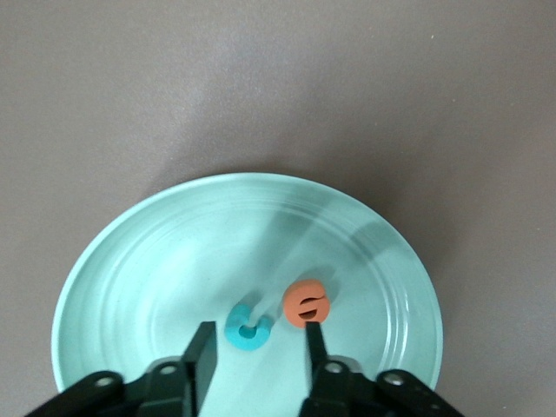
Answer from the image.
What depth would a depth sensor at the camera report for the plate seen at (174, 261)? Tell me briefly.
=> 6.8 in, roughly.
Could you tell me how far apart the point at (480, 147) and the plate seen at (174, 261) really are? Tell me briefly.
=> Looks like 6.8 in.
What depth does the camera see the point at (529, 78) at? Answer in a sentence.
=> That's 6.8 in.
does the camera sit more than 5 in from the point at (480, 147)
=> Yep.
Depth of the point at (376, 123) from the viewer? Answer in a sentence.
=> The camera is 6.8 in from the point at (376, 123).
